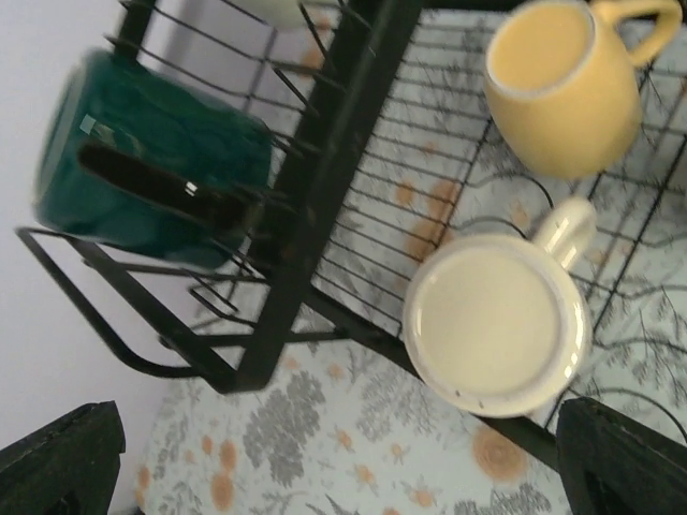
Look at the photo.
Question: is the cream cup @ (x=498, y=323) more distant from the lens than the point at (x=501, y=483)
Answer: No.

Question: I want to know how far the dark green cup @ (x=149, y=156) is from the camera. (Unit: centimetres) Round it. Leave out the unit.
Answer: 19

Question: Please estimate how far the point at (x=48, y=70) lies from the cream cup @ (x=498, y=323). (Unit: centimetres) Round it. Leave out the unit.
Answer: 40

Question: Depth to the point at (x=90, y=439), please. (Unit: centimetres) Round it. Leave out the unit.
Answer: 8

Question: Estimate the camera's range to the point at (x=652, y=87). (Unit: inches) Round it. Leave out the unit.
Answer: 13

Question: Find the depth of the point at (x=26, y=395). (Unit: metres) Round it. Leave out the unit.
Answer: 0.47

